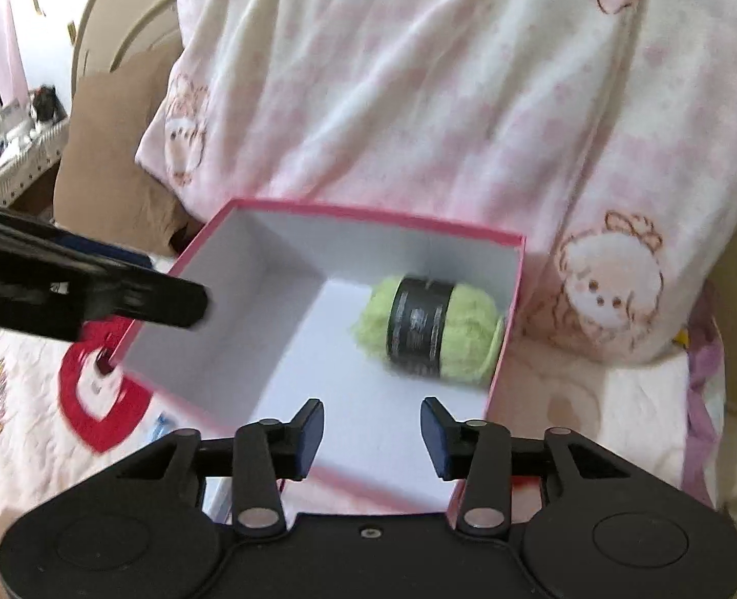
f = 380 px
Input: The green yarn ball at pixel <426, 328> is less than 25 inches from camera, true? (Y/N)
Output: Y.
Input: Pixel <570, 336> is less than 7.1 inches from camera, true? (Y/N)
Output: N.
Input: Pixel <275, 592> is less than 3 inches from camera, true? (Y/N)
Output: Y.
Input: Pixel <311, 179> is less than 7.1 inches from camera, true? (Y/N)
Output: N.
